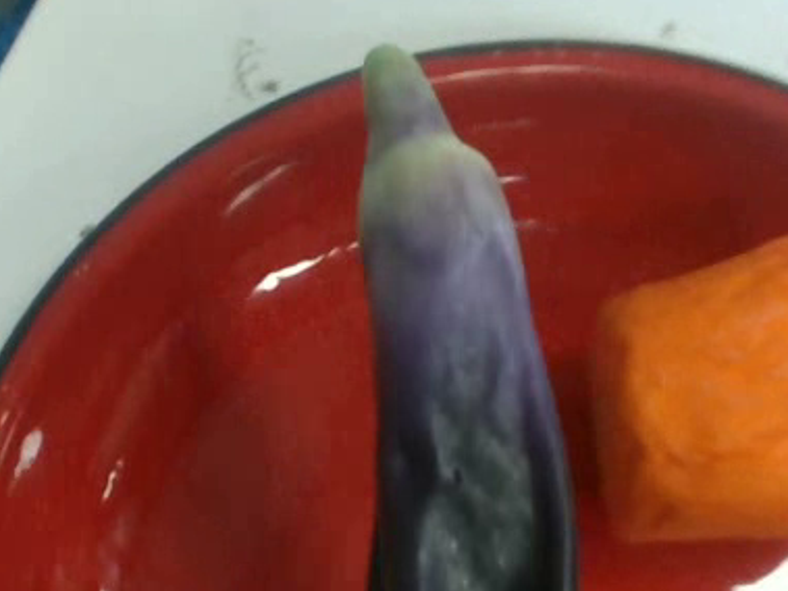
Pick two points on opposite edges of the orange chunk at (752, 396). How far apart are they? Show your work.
Physical span ≈ 5.5 cm
Edge pixels: (742, 253), (763, 540)
Span in the image = √((763 − 742)² + (540 − 253)²) = 288 px
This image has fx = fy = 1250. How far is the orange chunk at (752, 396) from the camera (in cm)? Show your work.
Depth = focal length × physical span / span in the image = 1250 × 5.5 / 288 = 23.9 cm
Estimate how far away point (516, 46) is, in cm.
27.5
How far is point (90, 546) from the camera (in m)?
0.28
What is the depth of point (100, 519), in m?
0.28
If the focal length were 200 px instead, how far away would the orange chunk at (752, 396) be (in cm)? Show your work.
Depth = focal length × physical span / span in the image = 200 × 5.5 / 288 = 3.8 cm
